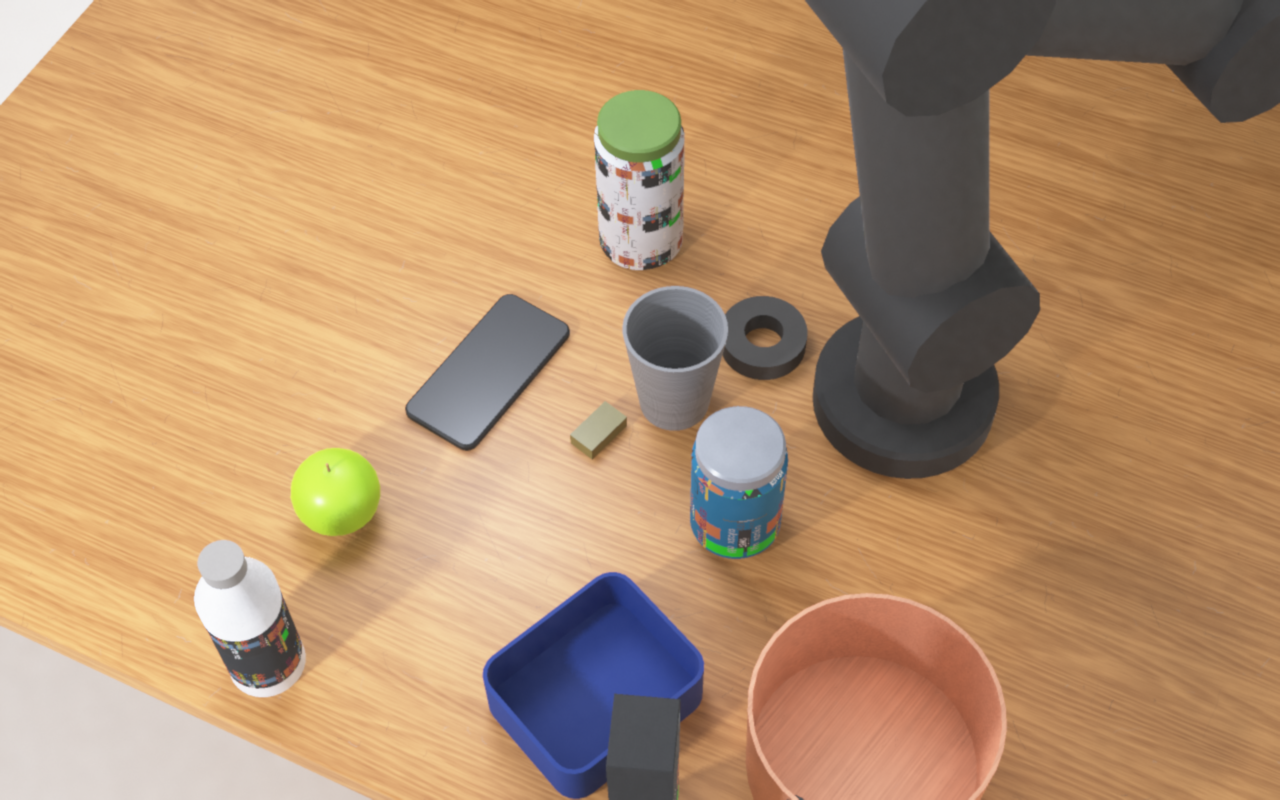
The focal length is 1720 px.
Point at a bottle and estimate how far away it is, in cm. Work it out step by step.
Location: (248, 620)
Endpoints: (210, 635), (283, 599)
Apparent span = sqrt((283 - 210)^2 + (635 - 599)^2) = 81 px
Real span ≈ 5.3 cm
Depth = focal length * real span / apparent span = 1720 * 5.3 / 81 = 112.5 cm
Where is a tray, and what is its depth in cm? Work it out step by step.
Location: (582, 675)
Endpoints: (517, 744), (669, 621)
Apparent span = sqrt((669 - 517)^2 + (744 - 621)^2) = 196 px
Real span ≈ 13.8 cm
Depth = focal length * real span / apparent span = 1720 * 13.8 / 196 = 121.1 cm
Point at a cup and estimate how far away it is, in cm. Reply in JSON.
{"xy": [674, 343], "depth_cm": 136.2}
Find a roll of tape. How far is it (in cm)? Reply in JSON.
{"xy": [770, 319], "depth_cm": 140.4}
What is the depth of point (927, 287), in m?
1.168
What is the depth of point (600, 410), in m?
1.359
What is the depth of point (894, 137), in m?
1.024
